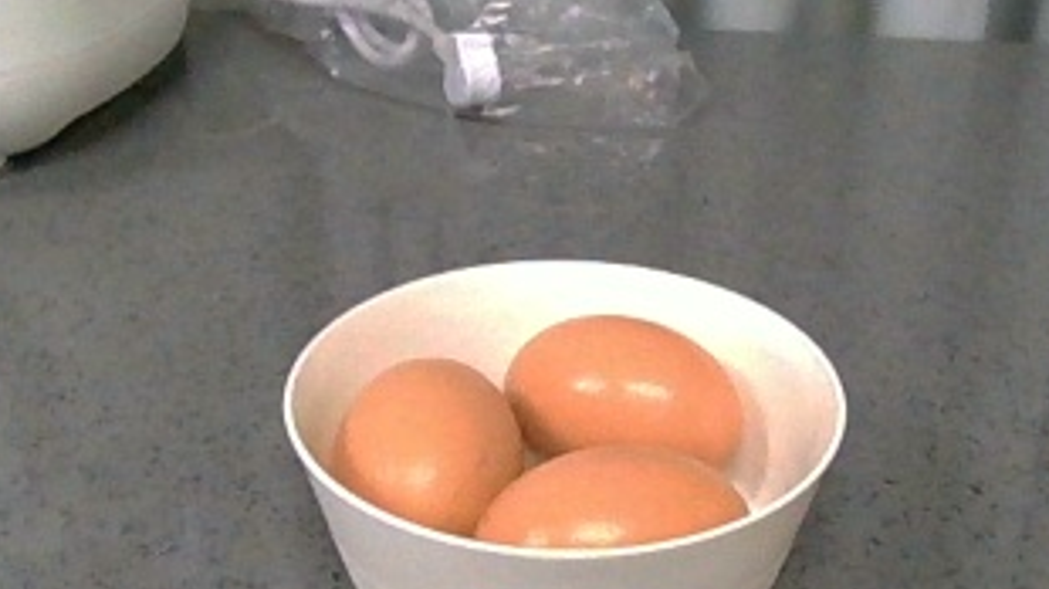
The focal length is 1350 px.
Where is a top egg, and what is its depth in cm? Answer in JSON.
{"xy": [600, 380], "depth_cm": 30.9}
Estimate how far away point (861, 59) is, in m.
0.656
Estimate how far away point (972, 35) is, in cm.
69.1
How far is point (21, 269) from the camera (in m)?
0.439
